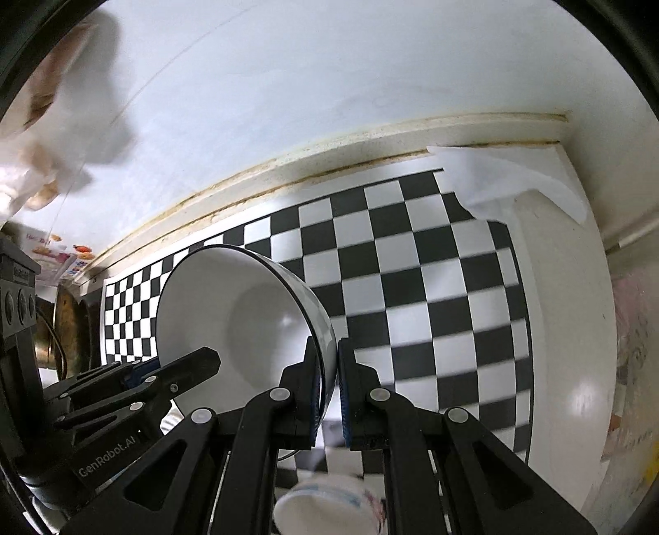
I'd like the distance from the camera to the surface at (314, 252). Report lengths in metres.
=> Around 0.302 metres.
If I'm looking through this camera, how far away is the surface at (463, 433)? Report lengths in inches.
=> Around 2.2 inches.
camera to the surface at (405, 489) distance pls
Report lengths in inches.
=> Around 1.6 inches.
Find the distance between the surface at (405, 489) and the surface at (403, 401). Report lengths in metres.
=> Around 0.034 metres.
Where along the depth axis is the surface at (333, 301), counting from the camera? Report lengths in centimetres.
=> Around 28.1 centimetres.
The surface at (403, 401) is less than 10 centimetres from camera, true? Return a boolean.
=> True
